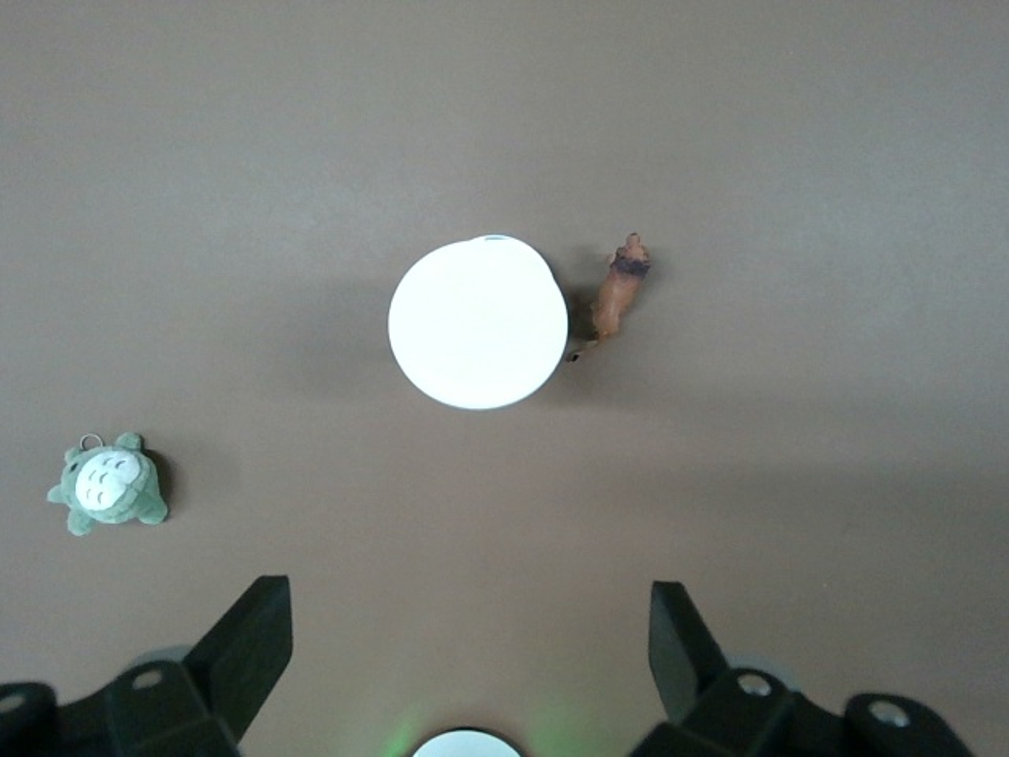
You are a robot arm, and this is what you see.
Before I do anything, I need to know how wide the white round-topped stand is. -> 11.5 cm
Any idea how far the grey-green plush at column 107, row 484 is from the white round-topped stand at column 478, row 320? -> 44.8 cm
What depth does the camera see the white round-topped stand at? -> 39.4 cm
